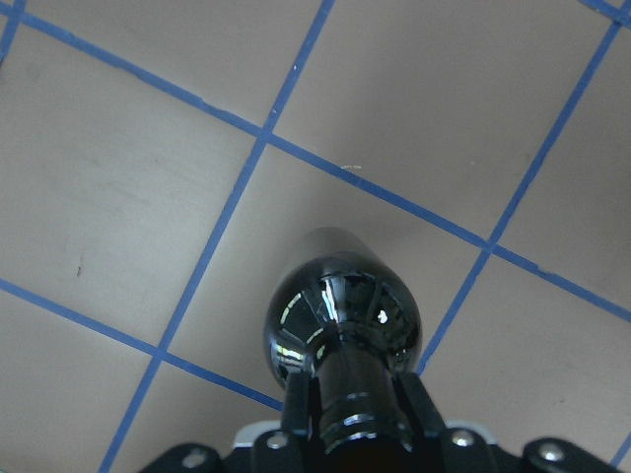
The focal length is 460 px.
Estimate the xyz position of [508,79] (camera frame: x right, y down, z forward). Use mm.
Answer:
(173, -144, 419)

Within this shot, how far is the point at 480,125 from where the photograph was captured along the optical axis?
0.424m

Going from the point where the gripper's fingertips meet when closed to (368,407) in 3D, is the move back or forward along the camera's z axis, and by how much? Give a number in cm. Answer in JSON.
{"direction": "back", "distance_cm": 3.8}

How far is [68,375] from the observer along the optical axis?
17.82 inches

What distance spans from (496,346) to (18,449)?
19.64 inches

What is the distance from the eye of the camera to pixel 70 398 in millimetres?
456

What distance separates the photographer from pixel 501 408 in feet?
1.545

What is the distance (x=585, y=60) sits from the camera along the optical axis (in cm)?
41.8

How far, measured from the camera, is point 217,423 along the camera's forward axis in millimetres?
465

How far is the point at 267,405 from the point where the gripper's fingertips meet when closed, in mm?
330

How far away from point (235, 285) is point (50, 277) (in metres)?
0.176

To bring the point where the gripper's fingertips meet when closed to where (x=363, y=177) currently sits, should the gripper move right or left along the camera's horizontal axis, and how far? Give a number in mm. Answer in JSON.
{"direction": "right", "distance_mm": 29}

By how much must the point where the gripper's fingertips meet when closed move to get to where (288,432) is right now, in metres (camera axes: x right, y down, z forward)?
(-0.020, -0.008, -0.042)

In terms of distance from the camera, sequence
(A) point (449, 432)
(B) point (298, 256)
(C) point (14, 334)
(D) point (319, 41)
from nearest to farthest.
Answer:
(A) point (449, 432)
(B) point (298, 256)
(D) point (319, 41)
(C) point (14, 334)

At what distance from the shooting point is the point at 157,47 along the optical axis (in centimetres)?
40.6

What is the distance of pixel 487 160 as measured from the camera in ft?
1.410

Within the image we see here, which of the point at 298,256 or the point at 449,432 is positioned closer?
the point at 449,432

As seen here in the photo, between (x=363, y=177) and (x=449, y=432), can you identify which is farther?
(x=363, y=177)

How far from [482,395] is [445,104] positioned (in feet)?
0.963

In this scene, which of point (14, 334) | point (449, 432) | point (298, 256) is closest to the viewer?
point (449, 432)

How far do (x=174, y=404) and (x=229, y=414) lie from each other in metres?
0.056

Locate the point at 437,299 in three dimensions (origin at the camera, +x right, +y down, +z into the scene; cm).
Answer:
(11.6, 6.3, 45.0)

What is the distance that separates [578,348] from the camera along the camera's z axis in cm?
46.2

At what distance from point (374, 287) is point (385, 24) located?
0.304 metres

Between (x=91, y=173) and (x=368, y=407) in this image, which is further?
(x=91, y=173)

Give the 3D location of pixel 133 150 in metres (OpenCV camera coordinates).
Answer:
(-0.172, -0.079, 0.420)

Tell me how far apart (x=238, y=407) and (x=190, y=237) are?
0.179 m
